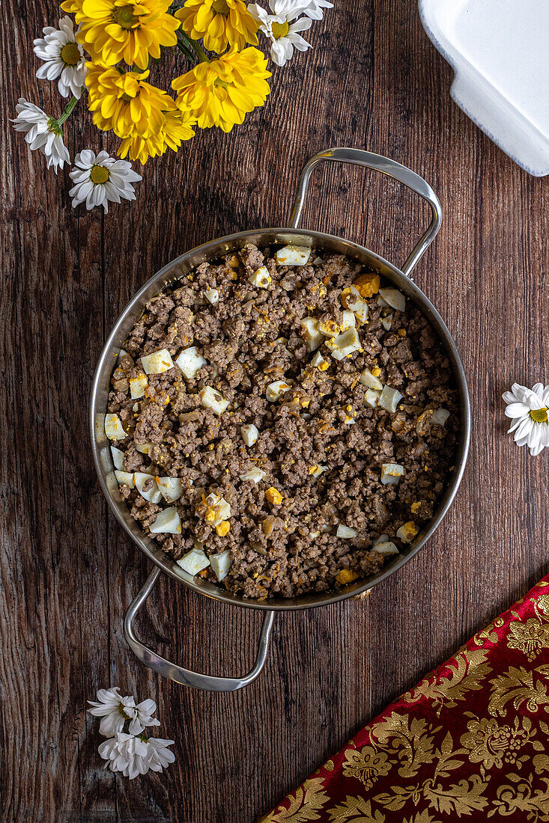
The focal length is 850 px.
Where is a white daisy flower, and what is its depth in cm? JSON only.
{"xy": [62, 58], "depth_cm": 61.1}
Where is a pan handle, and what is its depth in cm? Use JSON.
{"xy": [384, 170], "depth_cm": 65.3}
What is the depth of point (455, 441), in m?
0.673
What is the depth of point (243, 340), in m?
0.685
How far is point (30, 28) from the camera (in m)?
0.733
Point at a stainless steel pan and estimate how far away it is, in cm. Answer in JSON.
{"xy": [123, 334], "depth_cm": 67.6}
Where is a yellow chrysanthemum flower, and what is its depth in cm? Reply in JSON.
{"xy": [224, 88], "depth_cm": 58.1}
